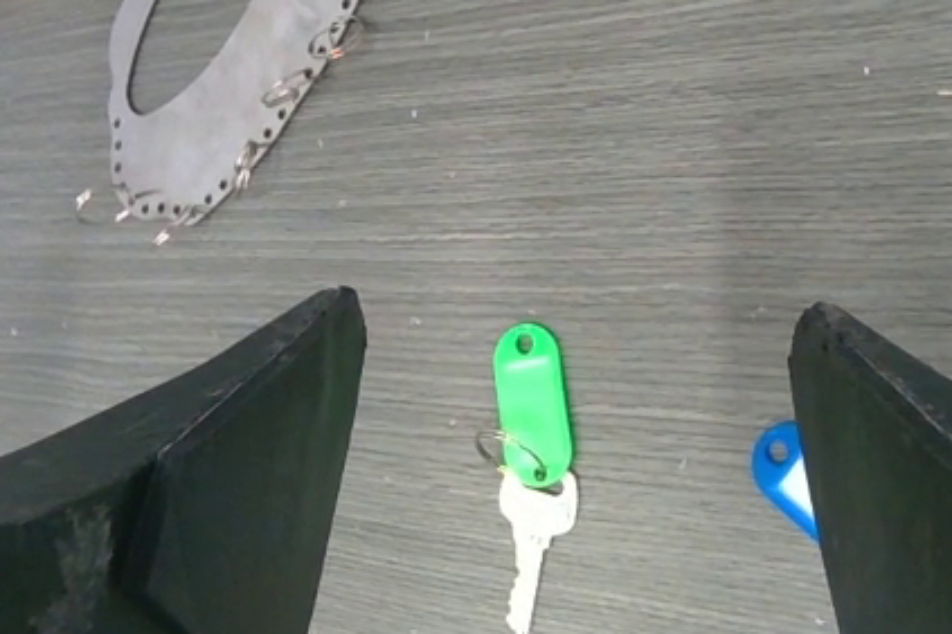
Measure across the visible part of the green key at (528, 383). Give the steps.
Physical size ≈ 4.8 cm
Edge pixels: (520, 325), (543, 486)
Size in pixels = √((543 − 520)² + (486 − 325)²) = 163 px
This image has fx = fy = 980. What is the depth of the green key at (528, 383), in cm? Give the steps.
Distance = focal length × physical size ÷ size in pixels = 980 × 4.8 ÷ 163 = 28.9 cm
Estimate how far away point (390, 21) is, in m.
0.344
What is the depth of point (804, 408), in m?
0.141
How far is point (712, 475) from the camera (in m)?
0.270
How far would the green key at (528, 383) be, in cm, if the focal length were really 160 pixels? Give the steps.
Distance = focal length × physical size ÷ size in pixels = 160 × 4.8 ÷ 163 = 4.7 cm
